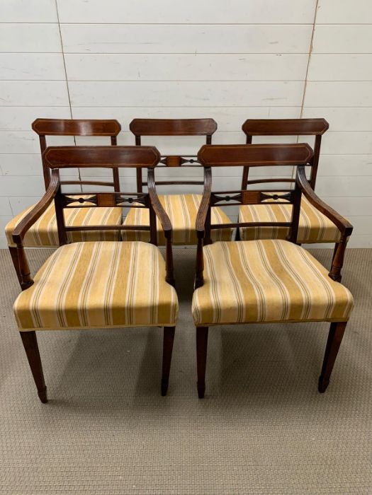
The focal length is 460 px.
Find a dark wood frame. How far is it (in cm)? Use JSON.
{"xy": [98, 199], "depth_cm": 177.5}
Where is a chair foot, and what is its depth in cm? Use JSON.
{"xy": [35, 363], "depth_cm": 156.4}
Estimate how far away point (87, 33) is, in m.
2.103
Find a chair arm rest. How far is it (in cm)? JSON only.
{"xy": [36, 210], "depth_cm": 159.9}
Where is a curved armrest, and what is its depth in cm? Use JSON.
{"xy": [164, 225], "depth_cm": 151.9}
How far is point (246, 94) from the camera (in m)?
2.257
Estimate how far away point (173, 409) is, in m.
1.640
